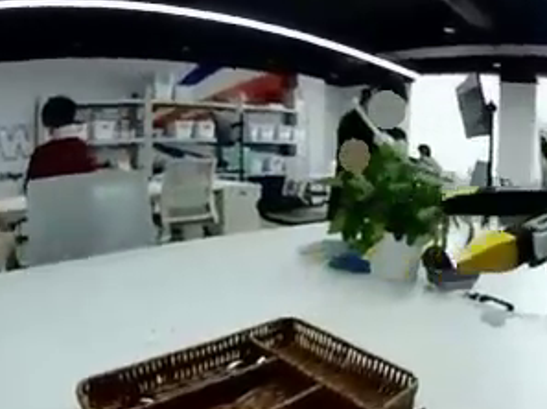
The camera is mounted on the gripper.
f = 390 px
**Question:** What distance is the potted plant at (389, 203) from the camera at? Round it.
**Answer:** 3 feet

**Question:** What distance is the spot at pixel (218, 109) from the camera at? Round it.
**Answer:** 18 feet

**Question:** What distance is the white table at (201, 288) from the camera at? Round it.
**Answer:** 3 feet

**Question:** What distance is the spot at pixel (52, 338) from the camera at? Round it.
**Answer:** 2 feet

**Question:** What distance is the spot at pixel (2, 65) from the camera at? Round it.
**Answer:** 13 feet

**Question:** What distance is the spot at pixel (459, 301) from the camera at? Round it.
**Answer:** 3 feet

